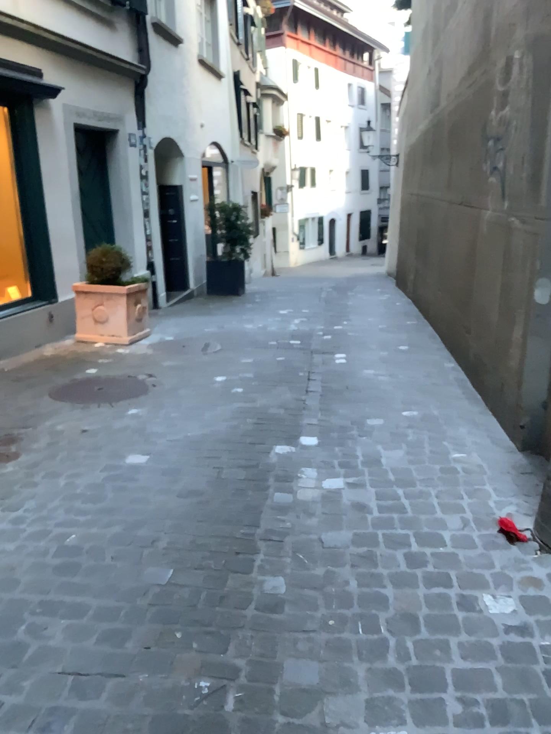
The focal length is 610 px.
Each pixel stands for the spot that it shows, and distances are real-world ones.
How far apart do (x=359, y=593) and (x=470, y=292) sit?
279cm

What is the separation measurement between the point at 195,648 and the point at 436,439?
1.91 meters

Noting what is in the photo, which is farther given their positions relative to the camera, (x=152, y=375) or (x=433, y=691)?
(x=152, y=375)

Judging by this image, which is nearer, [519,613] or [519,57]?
[519,613]

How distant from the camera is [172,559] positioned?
220 cm

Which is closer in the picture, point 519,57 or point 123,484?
point 123,484

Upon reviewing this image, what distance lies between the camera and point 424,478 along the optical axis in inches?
110

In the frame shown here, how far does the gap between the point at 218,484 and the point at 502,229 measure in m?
2.01

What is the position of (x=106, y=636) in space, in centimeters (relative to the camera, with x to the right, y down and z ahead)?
(-49, 81, 179)

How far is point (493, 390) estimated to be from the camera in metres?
3.38

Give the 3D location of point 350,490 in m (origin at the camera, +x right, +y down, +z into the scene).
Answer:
(0.34, 0.59, 2.74)

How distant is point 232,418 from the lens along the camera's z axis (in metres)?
3.71

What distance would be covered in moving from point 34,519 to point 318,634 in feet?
4.26

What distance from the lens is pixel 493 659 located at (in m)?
1.68

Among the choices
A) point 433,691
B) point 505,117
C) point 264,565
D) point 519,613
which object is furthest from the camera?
point 505,117

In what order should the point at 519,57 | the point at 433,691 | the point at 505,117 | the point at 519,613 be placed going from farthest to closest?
the point at 505,117
the point at 519,57
the point at 519,613
the point at 433,691

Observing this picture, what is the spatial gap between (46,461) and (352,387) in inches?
83.6

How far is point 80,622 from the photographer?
1854 mm

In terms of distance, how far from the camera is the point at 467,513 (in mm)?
2463

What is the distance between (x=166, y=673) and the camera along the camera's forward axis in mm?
1646

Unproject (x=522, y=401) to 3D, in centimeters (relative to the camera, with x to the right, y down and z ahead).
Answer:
(120, 21, 296)

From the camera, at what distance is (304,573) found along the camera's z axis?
2.13 meters

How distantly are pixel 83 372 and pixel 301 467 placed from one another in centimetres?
239
